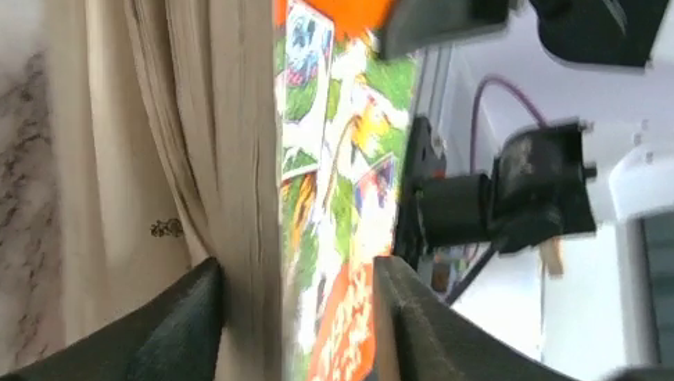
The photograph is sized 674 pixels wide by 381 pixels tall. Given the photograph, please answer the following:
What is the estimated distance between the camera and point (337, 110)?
6.50 inches

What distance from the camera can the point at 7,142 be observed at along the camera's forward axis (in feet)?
0.66

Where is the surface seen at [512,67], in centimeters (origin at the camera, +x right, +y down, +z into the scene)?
(22.2, -15.7, 76.6)

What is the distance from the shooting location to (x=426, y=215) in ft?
1.65

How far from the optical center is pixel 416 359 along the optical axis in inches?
3.54

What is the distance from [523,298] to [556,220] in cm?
46.1

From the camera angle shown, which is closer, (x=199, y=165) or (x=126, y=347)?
(x=126, y=347)

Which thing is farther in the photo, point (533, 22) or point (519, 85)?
point (519, 85)

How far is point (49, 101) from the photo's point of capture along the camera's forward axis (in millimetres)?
217

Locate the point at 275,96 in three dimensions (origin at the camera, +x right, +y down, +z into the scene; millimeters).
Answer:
(-13, -20, 127)

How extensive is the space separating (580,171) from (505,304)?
386 millimetres

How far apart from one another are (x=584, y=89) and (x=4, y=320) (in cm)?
72.4

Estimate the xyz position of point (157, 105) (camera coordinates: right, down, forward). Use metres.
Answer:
(-0.041, -0.019, 0.135)

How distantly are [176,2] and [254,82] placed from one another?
0.02 metres

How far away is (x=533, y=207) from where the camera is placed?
1.470 feet

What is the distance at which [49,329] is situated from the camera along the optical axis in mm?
206

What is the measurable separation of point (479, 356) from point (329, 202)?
0.278 feet

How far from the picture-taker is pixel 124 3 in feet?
0.43

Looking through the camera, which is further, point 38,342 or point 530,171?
point 530,171

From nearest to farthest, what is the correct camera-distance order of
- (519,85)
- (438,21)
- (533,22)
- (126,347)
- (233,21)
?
(126,347), (233,21), (438,21), (533,22), (519,85)

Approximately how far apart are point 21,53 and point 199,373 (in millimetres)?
152

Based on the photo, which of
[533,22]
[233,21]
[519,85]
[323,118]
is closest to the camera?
[233,21]

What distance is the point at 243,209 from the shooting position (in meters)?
0.14
